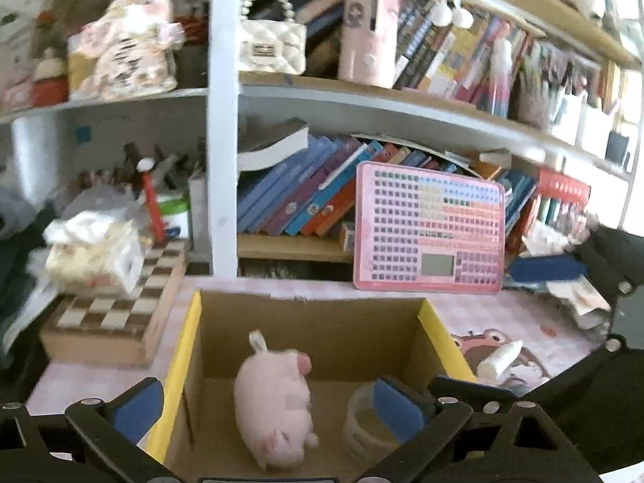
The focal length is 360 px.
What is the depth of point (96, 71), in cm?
40.6
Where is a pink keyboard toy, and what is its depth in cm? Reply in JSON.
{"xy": [430, 230], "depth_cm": 58.1}
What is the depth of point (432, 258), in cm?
58.7
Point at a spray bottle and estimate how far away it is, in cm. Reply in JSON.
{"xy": [499, 80], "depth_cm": 46.8}
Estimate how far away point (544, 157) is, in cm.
75.3
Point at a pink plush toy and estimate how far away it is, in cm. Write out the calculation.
Position in the image: (272, 399)
Edge pixels: (235, 403), (309, 396)
Span in pixels = sqrt((309 - 235)**2 + (403 - 396)**2) = 74 px
True span ~ 6.7 cm
Depth = focal length * true span / span in pixels = 360 * 6.7 / 74 = 32.6 cm
